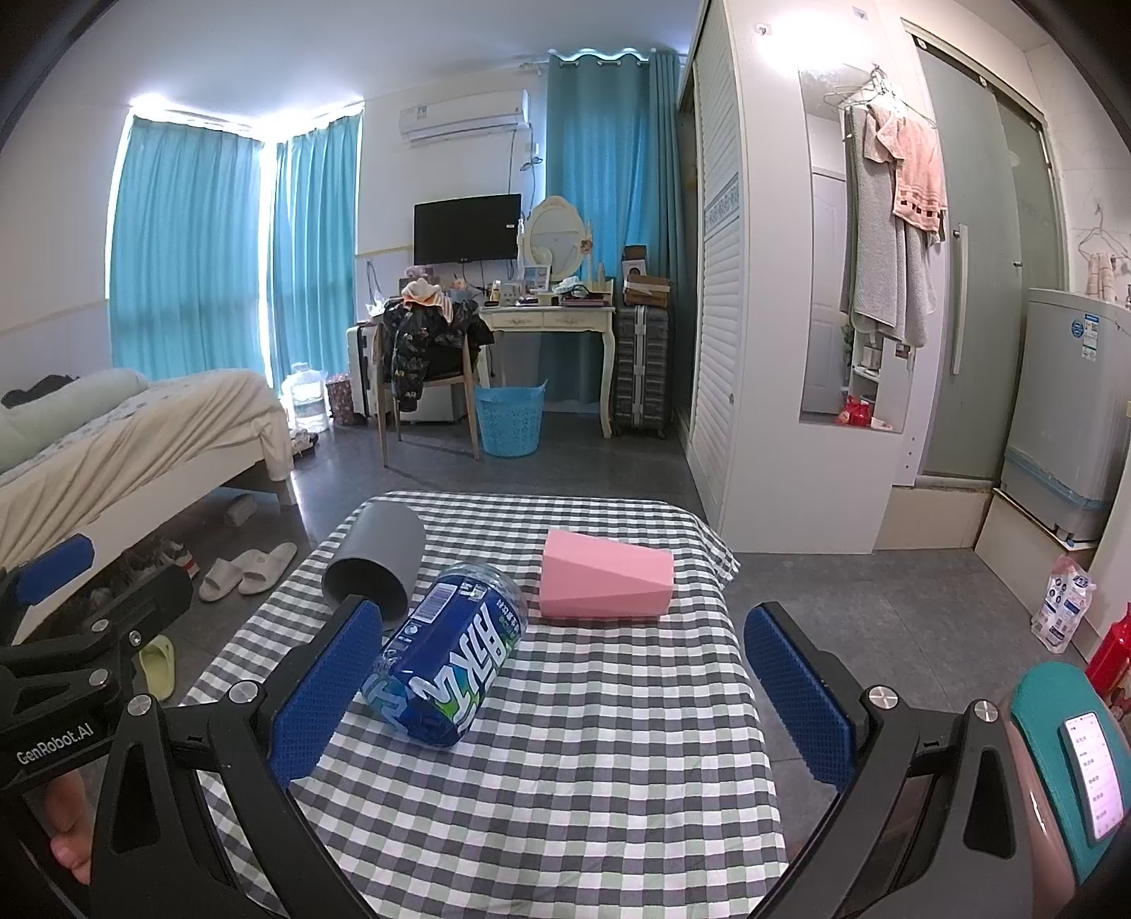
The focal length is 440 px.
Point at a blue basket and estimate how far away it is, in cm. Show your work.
Pixel: (508, 413)
Edge pixels: (478, 422), (540, 419)
Size in pixels = √((540 - 478)² + (422 - 419)²) = 62 px
True size ≈ 30.3 cm
Distance from the camera = focal length × true size / size in pixels = 440 × 30.3 / 62 = 215.0 cm
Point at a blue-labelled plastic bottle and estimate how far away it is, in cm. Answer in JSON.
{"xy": [437, 668], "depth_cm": 20.3}
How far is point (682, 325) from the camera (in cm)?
227.7
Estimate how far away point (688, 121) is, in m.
1.93
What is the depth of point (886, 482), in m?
1.15
